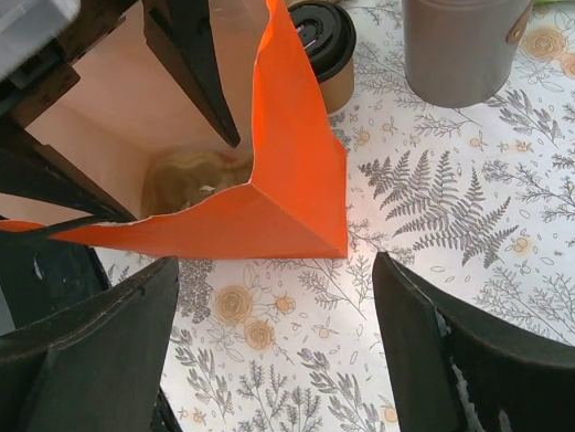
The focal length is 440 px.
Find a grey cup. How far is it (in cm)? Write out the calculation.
Location: (461, 31)
Endpoints: (403, 33), (522, 35)
Size in pixels = √((522 − 403)² + (35 − 33)²) = 119 px
Real size ≈ 9.7 cm
Depth = focal length × real size / size in pixels = 440 × 9.7 / 119 = 35.9 cm
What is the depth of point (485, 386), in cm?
6.9
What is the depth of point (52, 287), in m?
0.52
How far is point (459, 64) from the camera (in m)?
0.38
